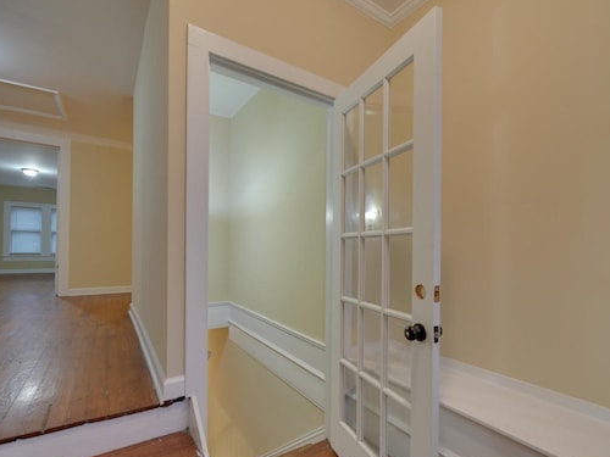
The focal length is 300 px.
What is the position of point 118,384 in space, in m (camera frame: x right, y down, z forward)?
(-0.91, 0.77, 1.40)

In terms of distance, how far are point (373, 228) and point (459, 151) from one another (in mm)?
696

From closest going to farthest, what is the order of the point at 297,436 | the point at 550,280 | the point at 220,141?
the point at 550,280 < the point at 297,436 < the point at 220,141

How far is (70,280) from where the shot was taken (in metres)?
4.01

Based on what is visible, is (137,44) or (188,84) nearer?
(188,84)

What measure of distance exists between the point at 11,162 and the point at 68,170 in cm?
272

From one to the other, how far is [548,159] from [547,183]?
107mm

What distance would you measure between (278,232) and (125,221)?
2910 millimetres

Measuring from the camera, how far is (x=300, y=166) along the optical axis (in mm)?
2508

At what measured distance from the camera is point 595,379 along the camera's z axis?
1.12m

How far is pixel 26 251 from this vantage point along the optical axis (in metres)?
7.75

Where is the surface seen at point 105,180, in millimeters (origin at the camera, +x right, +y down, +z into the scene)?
(-2844, -650, 4313)

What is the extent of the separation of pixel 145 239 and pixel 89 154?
3.14 metres

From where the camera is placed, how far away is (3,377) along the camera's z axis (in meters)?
1.49

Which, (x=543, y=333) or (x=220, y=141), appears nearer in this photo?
(x=543, y=333)

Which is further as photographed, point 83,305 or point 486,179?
point 83,305

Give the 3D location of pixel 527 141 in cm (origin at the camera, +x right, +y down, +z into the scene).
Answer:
(103, -39, 140)

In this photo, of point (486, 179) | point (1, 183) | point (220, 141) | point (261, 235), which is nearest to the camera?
point (486, 179)

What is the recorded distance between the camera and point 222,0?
146cm

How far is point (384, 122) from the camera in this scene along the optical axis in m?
1.34

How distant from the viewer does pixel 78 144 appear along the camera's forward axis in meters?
4.16

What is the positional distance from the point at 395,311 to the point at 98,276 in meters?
4.47

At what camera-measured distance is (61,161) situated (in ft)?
13.3
